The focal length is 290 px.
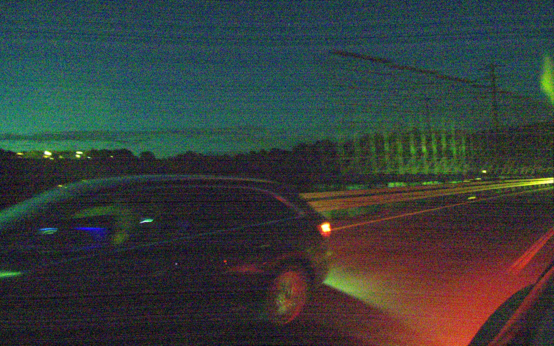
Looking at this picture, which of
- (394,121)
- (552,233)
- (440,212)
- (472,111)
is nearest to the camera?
(552,233)

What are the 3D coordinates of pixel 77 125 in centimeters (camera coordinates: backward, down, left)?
(-475, -71, 325)

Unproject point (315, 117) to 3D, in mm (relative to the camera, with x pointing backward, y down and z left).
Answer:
(-36207, -6346, -5295)

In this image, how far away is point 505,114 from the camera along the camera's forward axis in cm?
5315

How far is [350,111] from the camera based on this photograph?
124ft

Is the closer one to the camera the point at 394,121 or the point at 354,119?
the point at 354,119

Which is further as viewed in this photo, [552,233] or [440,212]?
[440,212]

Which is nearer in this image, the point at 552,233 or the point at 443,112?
the point at 552,233

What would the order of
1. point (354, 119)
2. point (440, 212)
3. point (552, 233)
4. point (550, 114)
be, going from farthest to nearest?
point (550, 114) → point (354, 119) → point (440, 212) → point (552, 233)

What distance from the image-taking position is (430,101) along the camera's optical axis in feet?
134

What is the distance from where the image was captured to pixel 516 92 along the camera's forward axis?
55340 mm

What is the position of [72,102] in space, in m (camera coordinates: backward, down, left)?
(-4.82, -1.09, 3.38)

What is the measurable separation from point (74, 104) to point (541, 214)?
1405 cm

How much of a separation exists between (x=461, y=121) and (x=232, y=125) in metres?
58.8

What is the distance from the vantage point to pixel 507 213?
407 inches

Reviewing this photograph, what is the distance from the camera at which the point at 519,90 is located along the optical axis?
55002 millimetres

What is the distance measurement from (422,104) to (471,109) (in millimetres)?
8571

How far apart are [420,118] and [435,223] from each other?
1689 inches

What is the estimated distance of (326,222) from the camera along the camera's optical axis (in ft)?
96.4

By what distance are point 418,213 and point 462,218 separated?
4.65 ft

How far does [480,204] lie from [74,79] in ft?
50.0

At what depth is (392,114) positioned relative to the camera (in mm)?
41191

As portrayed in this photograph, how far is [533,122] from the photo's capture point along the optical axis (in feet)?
189
